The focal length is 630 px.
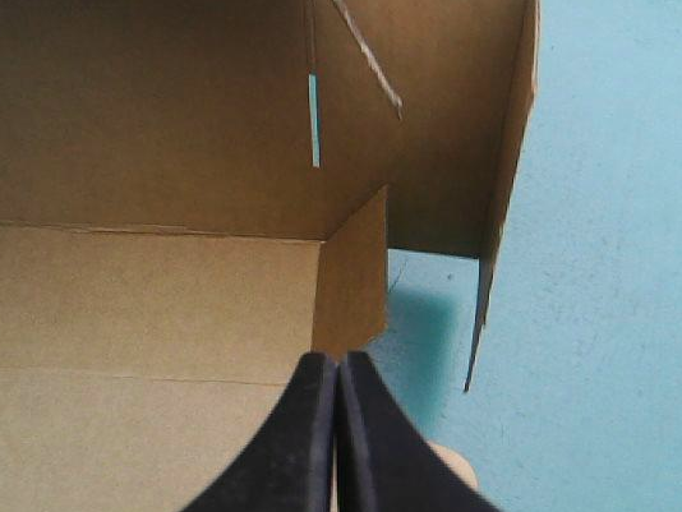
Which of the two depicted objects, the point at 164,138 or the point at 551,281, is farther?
the point at 551,281

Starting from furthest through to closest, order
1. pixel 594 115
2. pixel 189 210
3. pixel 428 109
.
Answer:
pixel 594 115 > pixel 189 210 > pixel 428 109

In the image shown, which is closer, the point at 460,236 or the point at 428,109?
the point at 428,109

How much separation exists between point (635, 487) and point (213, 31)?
0.34 meters

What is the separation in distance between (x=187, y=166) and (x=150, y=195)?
0.04 m

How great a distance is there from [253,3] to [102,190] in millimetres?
161

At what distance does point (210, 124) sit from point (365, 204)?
103 mm

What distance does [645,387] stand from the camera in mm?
405

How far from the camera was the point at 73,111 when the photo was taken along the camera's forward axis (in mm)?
307

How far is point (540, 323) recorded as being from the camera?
42.0 cm

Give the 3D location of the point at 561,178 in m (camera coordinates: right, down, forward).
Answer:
(0.165, -0.059, 0.479)

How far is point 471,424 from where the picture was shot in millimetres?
385

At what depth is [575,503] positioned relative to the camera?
369 mm

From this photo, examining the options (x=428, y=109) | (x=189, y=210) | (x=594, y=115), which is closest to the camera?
(x=428, y=109)

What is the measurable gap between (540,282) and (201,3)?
29.1cm

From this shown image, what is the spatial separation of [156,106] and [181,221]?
9.7cm

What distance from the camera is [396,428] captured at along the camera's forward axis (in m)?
0.09

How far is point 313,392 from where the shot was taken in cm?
10.1

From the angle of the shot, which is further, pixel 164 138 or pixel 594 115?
pixel 594 115

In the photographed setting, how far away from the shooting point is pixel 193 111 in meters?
0.30

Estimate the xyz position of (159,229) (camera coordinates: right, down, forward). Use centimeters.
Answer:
(-11.3, -1.7, 39.0)

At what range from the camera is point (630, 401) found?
39.9 centimetres

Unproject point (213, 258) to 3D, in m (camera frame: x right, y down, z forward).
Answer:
(-0.078, 0.002, 0.388)
